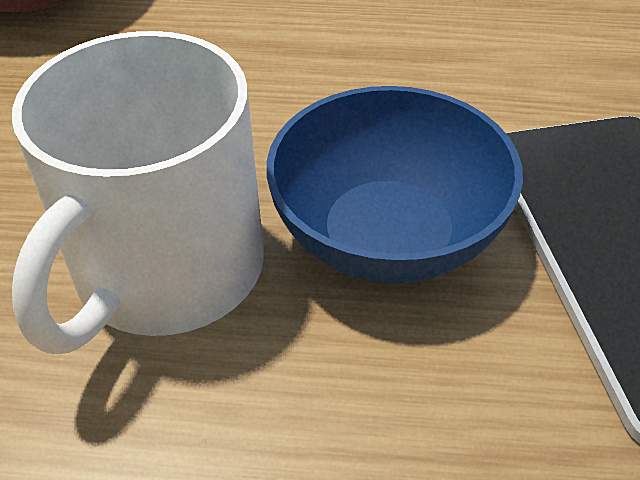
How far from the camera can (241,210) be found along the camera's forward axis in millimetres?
281

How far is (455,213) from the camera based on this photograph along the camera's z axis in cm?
33.3

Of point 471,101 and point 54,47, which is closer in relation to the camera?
point 471,101

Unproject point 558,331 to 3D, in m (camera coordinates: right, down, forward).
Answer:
(0.089, 0.034, 0.299)

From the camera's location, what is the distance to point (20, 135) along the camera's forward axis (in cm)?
25.3

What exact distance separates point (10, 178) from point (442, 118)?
0.19 metres

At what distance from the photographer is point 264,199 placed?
1.143 feet

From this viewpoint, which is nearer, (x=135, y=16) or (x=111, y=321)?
(x=111, y=321)

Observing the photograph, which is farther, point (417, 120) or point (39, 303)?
point (417, 120)

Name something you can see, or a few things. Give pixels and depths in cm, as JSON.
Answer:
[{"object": "bowl", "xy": [393, 182], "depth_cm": 34.8}]

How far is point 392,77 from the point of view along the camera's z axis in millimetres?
406

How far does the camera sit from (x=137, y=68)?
300mm

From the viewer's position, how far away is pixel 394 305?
30.8 cm

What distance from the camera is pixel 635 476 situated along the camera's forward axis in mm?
260

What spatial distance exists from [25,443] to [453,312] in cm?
16.0

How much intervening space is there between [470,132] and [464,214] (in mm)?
34

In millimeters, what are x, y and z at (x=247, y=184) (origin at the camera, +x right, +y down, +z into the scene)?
(-25, -19, 280)

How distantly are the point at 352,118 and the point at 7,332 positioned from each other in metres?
0.16
